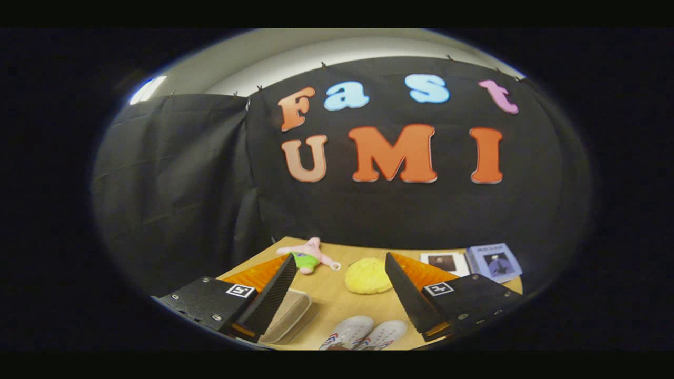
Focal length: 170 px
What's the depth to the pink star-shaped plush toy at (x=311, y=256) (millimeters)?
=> 606 millimeters.
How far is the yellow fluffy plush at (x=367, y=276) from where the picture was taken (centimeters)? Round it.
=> 45 centimeters.
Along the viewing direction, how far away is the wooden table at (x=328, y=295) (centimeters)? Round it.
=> 47 centimeters.
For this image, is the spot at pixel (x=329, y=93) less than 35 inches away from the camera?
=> Yes.
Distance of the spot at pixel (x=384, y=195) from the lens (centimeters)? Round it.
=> 69 centimeters.
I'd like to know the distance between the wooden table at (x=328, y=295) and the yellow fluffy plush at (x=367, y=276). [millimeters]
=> 158 millimeters.
